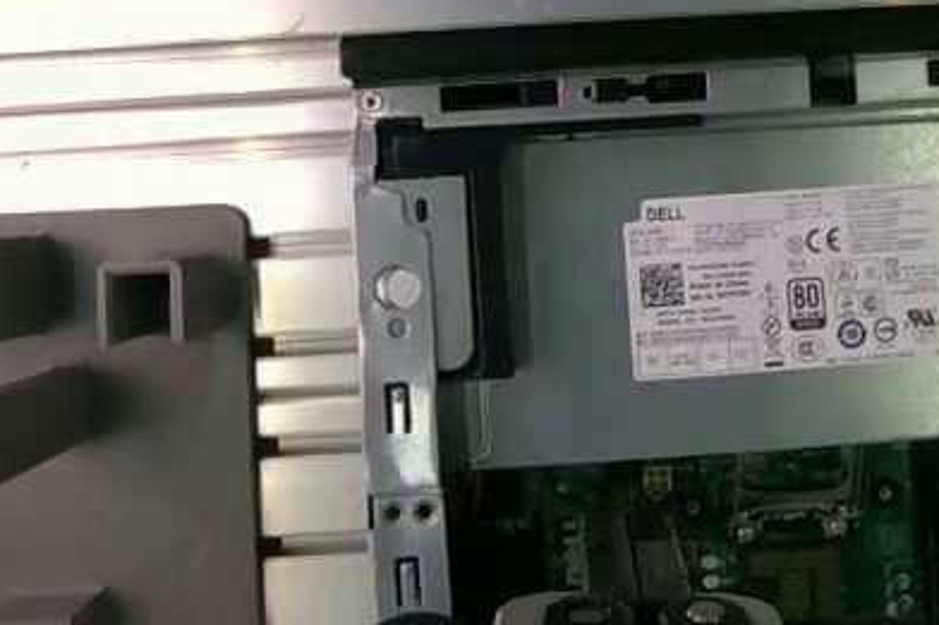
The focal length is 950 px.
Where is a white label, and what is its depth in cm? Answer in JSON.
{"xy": [798, 278], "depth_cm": 22.5}
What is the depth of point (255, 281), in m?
0.378
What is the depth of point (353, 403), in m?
0.378
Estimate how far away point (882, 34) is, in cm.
21.7
